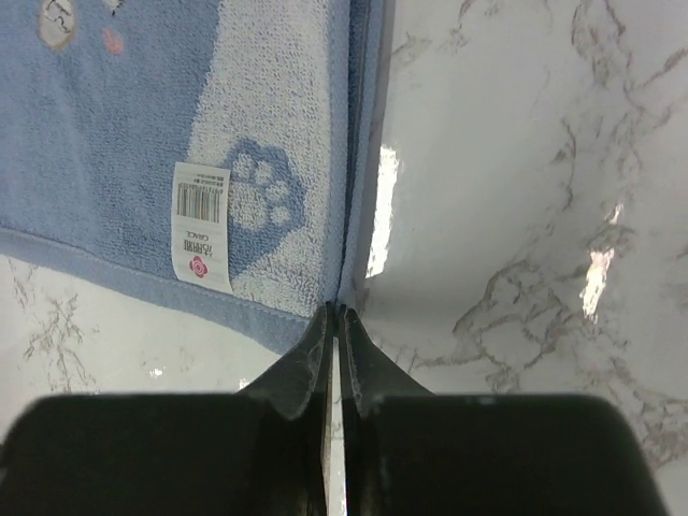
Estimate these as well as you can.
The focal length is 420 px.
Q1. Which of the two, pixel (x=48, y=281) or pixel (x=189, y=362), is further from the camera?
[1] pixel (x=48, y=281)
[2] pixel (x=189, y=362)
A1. [1]

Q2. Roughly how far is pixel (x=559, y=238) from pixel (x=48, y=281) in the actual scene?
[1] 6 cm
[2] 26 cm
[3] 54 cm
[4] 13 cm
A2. [2]

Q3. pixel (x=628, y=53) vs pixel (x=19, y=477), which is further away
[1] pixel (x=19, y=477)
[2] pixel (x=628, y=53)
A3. [2]

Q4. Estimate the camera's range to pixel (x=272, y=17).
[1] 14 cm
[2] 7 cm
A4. [1]

